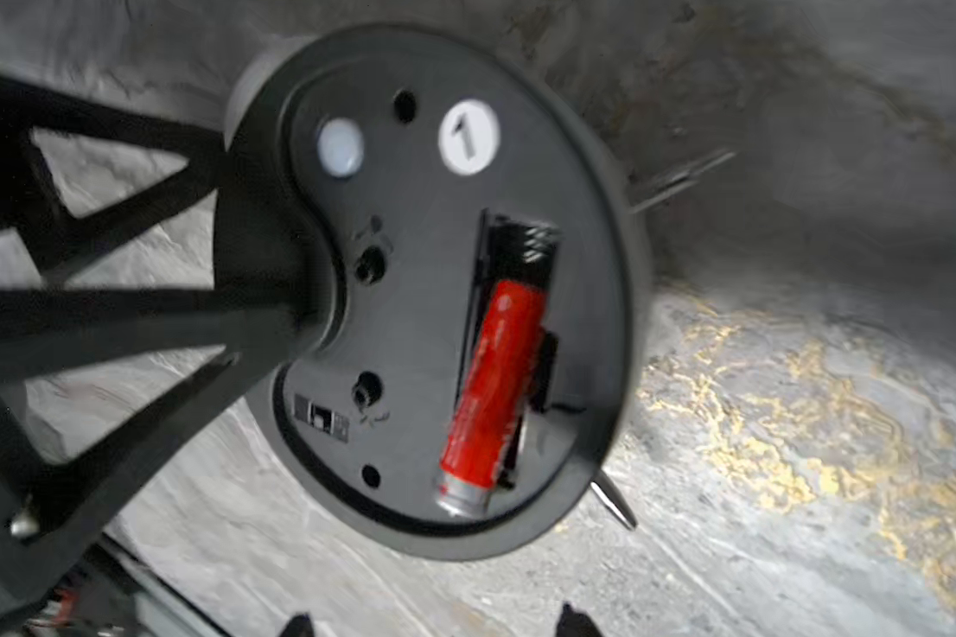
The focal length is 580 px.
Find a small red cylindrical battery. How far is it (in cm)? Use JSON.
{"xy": [511, 328], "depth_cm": 11.9}
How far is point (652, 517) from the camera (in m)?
0.170
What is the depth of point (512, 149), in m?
0.113
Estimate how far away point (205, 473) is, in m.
0.298
